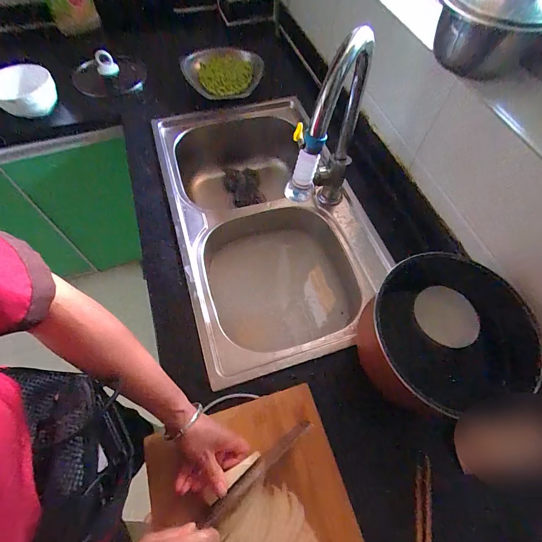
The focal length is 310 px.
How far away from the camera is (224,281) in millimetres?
701

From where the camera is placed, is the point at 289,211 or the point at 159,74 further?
the point at 159,74

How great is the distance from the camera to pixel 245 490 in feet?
1.352

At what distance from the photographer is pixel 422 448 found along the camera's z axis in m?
0.467

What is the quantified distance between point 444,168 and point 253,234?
1.365 ft

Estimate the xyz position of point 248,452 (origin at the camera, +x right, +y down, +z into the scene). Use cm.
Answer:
(-3.2, 25.6, 44.0)

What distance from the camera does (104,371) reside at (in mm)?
364

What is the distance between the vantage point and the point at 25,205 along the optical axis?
904mm

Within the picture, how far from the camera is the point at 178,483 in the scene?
0.394 m

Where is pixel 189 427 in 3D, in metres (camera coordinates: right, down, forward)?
(-0.106, 0.204, 0.405)

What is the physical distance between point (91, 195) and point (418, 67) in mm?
889

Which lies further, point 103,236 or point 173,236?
point 103,236

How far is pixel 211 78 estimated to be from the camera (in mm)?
878

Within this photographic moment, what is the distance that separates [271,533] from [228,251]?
0.508 meters

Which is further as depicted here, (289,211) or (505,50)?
(289,211)

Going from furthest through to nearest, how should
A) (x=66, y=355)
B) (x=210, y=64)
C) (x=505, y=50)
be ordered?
(x=210, y=64)
(x=505, y=50)
(x=66, y=355)

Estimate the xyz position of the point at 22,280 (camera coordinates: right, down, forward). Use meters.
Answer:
(-0.224, 0.009, 0.280)

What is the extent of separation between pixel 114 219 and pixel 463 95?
3.090ft

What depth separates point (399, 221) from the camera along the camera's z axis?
0.712 m

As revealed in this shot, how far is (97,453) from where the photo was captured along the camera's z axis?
0.311 meters

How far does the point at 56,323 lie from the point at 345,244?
53.9 centimetres

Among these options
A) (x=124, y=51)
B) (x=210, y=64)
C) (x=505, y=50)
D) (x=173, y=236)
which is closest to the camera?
(x=505, y=50)

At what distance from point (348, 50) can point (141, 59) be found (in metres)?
0.791
